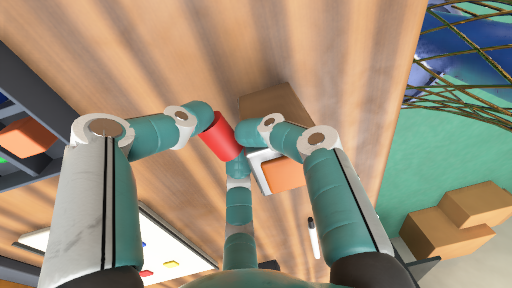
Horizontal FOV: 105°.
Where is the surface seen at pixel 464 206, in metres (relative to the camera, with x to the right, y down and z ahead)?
(2.145, 0.643, 2.037)

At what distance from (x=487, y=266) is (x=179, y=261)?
3.844 metres

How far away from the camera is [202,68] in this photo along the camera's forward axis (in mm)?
163

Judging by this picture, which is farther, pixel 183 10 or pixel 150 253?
pixel 150 253

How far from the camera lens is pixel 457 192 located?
7.046 ft

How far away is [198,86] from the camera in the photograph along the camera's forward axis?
173 mm

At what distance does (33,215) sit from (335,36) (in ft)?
1.318

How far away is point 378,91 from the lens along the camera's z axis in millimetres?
201

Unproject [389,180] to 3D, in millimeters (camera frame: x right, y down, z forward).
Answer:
(1275, 349, 1891)

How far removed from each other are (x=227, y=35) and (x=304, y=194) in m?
0.242

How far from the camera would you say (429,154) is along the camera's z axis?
5.608 feet

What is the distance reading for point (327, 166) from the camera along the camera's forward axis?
7.0cm

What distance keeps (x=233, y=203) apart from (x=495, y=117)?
2.714 feet

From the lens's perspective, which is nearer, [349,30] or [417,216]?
[349,30]

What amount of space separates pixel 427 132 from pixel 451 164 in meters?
0.670

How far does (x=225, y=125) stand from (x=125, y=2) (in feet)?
0.346

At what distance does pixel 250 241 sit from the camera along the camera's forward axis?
115mm

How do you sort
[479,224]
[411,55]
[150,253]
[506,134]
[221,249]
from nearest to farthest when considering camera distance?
[411,55], [150,253], [221,249], [506,134], [479,224]

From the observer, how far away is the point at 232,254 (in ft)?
0.350

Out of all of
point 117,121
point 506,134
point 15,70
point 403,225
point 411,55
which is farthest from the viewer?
point 403,225

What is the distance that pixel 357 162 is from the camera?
10.65 inches

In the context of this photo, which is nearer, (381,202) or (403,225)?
(381,202)

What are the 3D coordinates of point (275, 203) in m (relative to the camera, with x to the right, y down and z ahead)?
(0.030, 0.093, 0.309)
